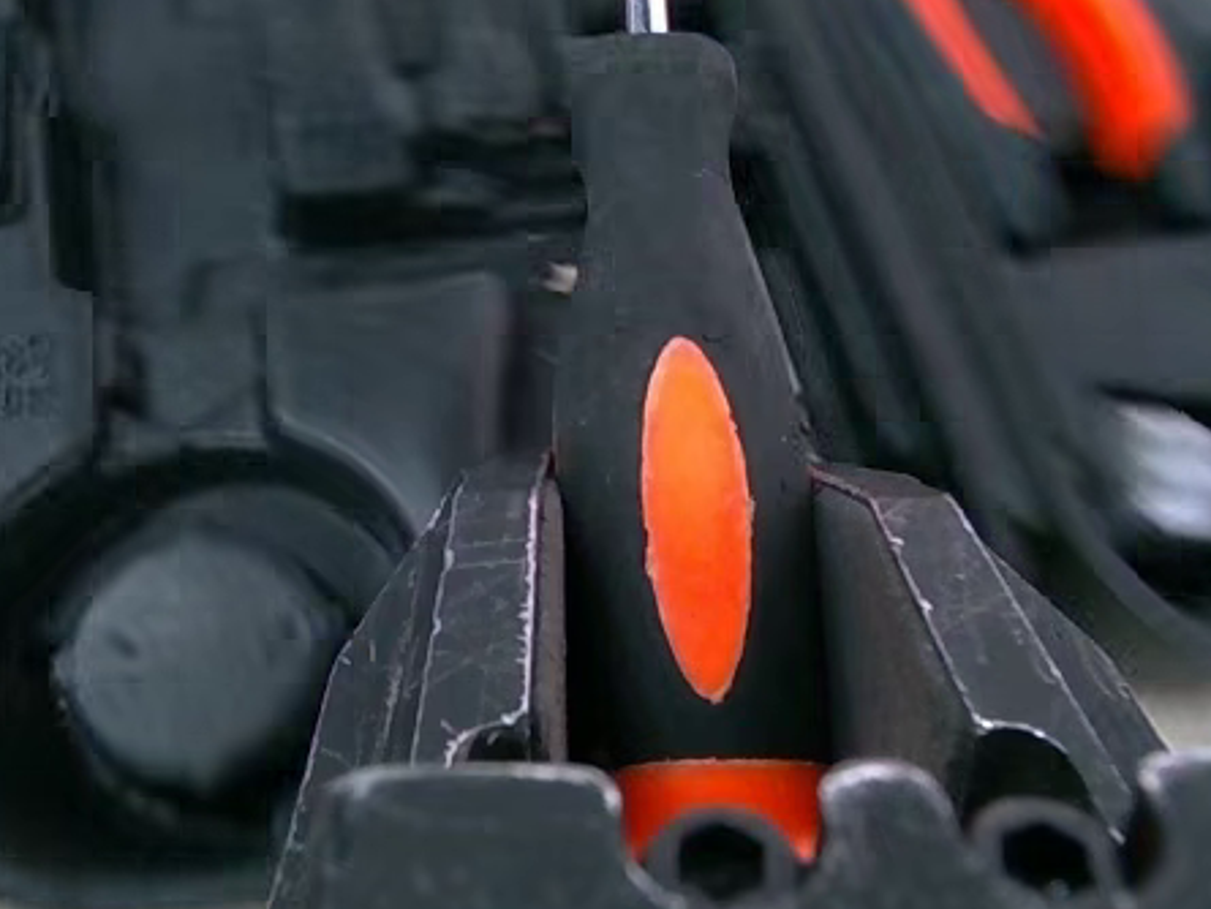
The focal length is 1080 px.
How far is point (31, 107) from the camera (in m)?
0.164
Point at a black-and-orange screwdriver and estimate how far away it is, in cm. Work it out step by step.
Position in the image: (670, 387)
Opposite edges: (568, 343), (774, 331)
Size in the image = sqrt((774 - 568)**2 + (343 - 331)**2) = 206 px
True size ~ 1.8 cm
Distance from the camera = focal length * true size / size in the image = 1080 * 1.8 / 206 = 9.4 cm
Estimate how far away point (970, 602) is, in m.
0.068
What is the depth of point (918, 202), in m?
0.169
